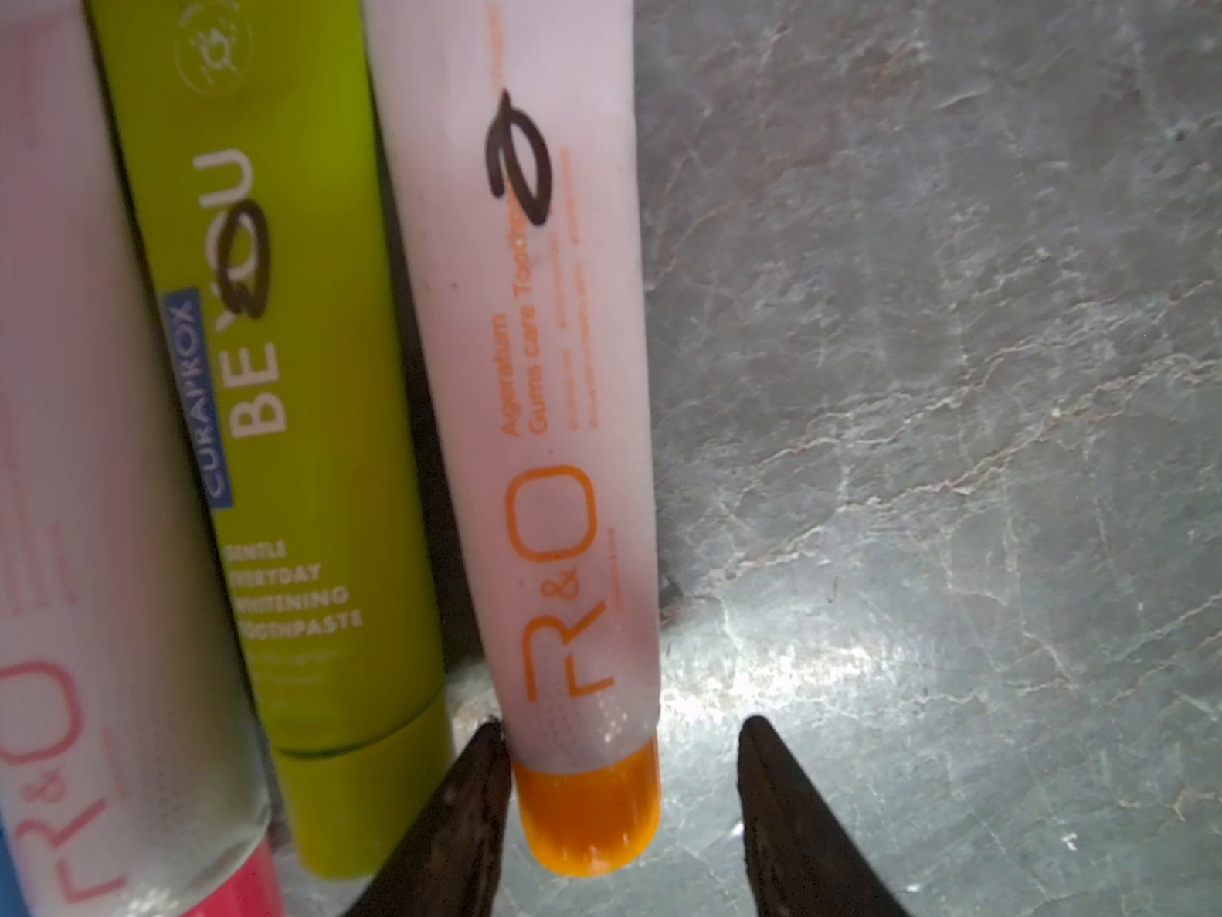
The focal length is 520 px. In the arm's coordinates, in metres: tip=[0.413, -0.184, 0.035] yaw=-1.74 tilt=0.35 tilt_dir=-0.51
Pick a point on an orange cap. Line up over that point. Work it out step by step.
Orange cap: at (585, 807)
Where the gripper would land: (624, 744)
Error right in the picture: about -0.007 m
Error up in the picture: about -0.005 m
Picture right, in the arm's axes = (cos(yaw), sin(yaw)) = (cos(-1.74), sin(-1.74)) = (-0.168, -0.986)
Picture up, in the arm's axes = (-sin(yaw), cos(yaw)) = (0.986, -0.168)
Move = error right * picture right + error up * picture up = -0.007 * (-0.168, -0.986) + (-0.005) * (0.986, -0.168) = (-0.004, 0.008) m
New position = tip + move = (0.413, -0.184) + (-0.004, 0.008) = (0.409, -0.176) m
Distance to move = sqrt((-0.004)^2 + 0.008^2) = 0.009 m
Lined up already (within 0.02 m)? 0.009 < 0.02, so yes
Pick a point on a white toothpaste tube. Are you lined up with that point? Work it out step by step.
White toothpaste tube: at (529, 351)
Where the gripper would land: (624, 744)
Error right in the picture: about -0.014 m
Error up in the picture: about 0.067 m
Picture right, in the arm's axes = (cos(yaw), sin(yaw)) = (cos(-1.74), sin(-1.74)) = (-0.168, -0.986)
Picture up, in the arm's axes = (-sin(yaw), cos(yaw)) = (0.986, -0.168)
Move = error right * picture right + error up * picture up = -0.014 * (-0.168, -0.986) + 0.067 * (0.986, -0.168) = (0.068, 0.003) m
New position = tip + move = (0.413, -0.184) + (0.068, 0.003) = (0.481, -0.181) m
Distance to move = sqrt(0.068^2 + 0.003^2) = 0.068 m
Lined up (within 0.02 m)? 0.068 >= 0.02, so no
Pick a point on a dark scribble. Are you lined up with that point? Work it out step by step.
Dark scribble: at (524, 164)
Where the gripper would land: (624, 744)
Error right in the picture: about -0.015 m
Error up in the picture: about 0.092 m
Picture right, in the arm's axes = (cos(yaw), sin(yaw)) = (cos(-1.74), sin(-1.74)) = (-0.168, -0.986)
Picture up, in the arm's axes = (-sin(yaw), cos(yaw)) = (0.986, -0.168)
Move = error right * picture right + error up * picture up = -0.015 * (-0.168, -0.986) + 0.092 * (0.986, -0.168) = (0.093, -0.001) m
New position = tip + move = (0.413, -0.184) + (0.093, -0.001) = (0.506, -0.185) m
Distance to move = sqrt(0.093^2 + (-0.001)^2) = 0.093 m
Lined up (within 0.02 m)? 0.093 >= 0.02, so no
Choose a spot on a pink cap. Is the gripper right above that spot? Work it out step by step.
Pink cap: at (249, 890)
Where the gripper would land: (624, 744)
Error right in the picture: about -0.070 m
Error up in the picture: about -0.026 m
Picture right, in the arm's axes = (cos(yaw), sin(yaw)) = (cos(-1.74), sin(-1.74)) = (-0.168, -0.986)
Picture up, in the arm's axes = (-sin(yaw), cos(yaw)) = (0.986, -0.168)
Move = error right * picture right + error up * picture up = -0.070 * (-0.168, -0.986) + (-0.026) * (0.986, -0.168) = (-0.014, 0.073) m
New position = tip + move = (0.413, -0.184) + (-0.014, 0.073) = (0.399, -0.111) m
Distance to move = sqrt((-0.014)^2 + 0.073^2) = 0.074 m
Lined up (within 0.02 m)? 0.074 >= 0.02, so no
